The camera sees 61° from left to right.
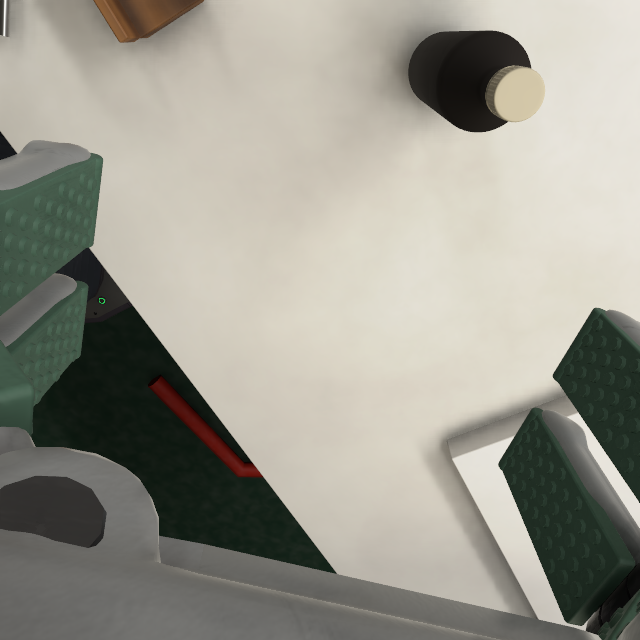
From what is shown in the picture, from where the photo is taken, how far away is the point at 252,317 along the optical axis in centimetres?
68.2

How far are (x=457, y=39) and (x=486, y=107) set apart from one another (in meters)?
0.068

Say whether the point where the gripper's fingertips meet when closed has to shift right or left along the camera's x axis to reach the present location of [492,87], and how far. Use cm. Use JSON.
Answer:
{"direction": "right", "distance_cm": 10.0}

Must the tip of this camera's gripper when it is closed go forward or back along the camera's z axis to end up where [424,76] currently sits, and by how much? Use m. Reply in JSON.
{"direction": "forward", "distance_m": 0.314}

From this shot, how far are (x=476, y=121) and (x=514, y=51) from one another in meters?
0.049

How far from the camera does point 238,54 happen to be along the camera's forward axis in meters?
0.542

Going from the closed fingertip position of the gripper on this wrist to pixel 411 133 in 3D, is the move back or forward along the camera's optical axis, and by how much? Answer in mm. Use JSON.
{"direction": "forward", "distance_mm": 445}

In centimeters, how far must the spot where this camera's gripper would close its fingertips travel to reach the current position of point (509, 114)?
25.3

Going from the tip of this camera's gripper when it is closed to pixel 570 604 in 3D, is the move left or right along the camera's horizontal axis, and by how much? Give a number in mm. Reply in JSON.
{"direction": "right", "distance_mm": 48}

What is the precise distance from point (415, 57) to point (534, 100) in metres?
0.229

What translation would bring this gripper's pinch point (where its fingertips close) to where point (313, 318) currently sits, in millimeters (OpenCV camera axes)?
(-10, -4, 551)

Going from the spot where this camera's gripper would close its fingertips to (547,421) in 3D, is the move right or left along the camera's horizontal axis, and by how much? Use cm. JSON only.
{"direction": "right", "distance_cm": 5.4}

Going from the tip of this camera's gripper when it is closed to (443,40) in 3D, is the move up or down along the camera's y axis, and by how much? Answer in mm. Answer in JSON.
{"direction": "up", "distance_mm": 228}

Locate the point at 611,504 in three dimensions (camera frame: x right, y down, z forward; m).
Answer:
(0.060, 0.038, 0.110)

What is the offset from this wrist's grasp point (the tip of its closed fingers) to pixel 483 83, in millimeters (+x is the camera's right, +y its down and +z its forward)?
(104, -156, 220)

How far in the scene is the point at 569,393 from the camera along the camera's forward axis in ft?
0.410

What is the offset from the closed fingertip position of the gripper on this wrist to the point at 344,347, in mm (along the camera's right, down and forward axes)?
(30, 33, 570)

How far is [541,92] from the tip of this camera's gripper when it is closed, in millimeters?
261

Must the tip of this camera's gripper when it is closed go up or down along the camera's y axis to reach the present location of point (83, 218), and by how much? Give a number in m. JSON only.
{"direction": "up", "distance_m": 0.023}

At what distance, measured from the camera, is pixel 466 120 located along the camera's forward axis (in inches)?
15.25
